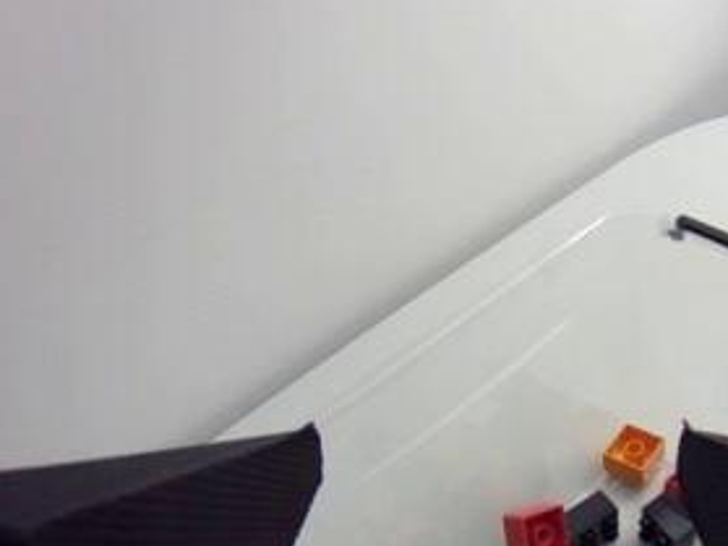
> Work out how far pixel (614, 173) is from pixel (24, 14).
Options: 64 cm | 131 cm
64 cm
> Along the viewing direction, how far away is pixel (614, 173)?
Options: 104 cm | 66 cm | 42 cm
66 cm
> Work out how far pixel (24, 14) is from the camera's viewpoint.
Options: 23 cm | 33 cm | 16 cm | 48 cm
33 cm
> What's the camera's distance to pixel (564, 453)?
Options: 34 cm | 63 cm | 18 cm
34 cm
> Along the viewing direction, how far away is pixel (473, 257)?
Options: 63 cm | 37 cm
63 cm
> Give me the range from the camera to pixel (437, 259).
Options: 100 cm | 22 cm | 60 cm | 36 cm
60 cm
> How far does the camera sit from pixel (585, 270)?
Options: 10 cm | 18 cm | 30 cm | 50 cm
30 cm
